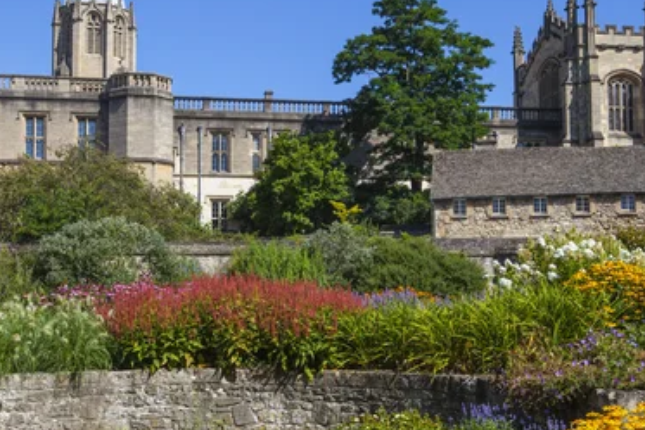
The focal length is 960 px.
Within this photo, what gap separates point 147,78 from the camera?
47221 mm

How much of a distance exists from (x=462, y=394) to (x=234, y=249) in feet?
40.6

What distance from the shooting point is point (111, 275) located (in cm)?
2172

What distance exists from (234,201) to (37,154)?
998cm

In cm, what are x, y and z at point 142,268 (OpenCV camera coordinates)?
(-429, 128, 2296)

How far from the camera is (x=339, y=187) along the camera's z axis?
4229 cm

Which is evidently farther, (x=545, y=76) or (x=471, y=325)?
(x=545, y=76)

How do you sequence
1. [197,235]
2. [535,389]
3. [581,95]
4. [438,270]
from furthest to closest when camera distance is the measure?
[581,95] > [197,235] > [438,270] > [535,389]

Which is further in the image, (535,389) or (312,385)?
(312,385)

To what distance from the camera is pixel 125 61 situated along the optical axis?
69.3m

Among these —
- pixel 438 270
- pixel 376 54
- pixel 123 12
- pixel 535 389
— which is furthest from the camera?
pixel 123 12

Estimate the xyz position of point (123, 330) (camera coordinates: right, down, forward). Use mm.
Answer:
(-2762, 1610, 13377)

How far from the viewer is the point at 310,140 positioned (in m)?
44.9

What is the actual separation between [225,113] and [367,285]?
30931 millimetres

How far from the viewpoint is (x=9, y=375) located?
12611 mm

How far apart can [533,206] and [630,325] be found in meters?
23.5

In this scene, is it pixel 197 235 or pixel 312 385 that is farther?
pixel 197 235

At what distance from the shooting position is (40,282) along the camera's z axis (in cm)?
2142

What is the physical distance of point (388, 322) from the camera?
43.1 feet

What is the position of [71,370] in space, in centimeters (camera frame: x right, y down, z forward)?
(-338, 210, 1299)

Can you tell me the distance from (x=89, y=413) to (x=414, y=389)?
4.33 metres

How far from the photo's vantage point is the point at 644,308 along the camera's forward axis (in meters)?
13.0

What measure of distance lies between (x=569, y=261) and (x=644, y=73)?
148 feet
